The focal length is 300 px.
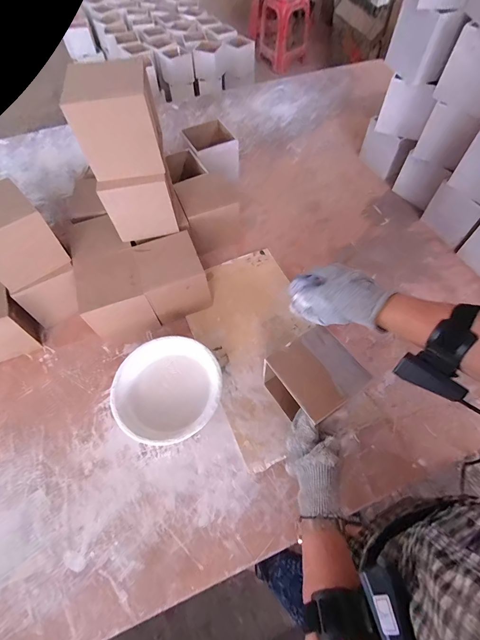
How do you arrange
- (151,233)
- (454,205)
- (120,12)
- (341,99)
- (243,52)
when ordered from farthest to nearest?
(120,12) → (243,52) → (341,99) → (454,205) → (151,233)

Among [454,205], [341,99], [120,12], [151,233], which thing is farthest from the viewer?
[120,12]

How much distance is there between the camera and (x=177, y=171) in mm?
722

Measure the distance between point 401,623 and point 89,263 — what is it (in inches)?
24.04

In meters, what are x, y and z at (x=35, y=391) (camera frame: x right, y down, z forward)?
(-0.366, 0.128, 0.532)

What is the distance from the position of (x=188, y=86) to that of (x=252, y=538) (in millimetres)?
1849

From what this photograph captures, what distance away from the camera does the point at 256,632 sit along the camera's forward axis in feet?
2.92

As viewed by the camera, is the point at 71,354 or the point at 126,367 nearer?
the point at 126,367

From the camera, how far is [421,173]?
68.7cm

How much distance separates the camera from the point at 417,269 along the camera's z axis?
26.78 inches

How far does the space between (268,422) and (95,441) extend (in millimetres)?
286

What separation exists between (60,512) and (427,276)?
813 millimetres

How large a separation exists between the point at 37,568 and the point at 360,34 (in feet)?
9.99

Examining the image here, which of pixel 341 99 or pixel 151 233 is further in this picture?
pixel 341 99

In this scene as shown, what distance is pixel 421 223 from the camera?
721 millimetres

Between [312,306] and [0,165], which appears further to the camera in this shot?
[0,165]

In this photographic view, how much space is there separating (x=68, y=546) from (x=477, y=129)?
98.7 centimetres

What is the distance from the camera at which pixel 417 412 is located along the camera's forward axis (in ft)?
1.61

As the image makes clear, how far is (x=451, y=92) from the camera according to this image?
561 mm

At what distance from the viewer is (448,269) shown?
661 mm

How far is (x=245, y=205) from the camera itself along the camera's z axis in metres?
0.77

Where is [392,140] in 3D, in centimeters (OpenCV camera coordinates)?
(37.3, -44.2, 73.1)

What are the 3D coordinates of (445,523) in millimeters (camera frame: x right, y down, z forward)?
(186, 184, 269)
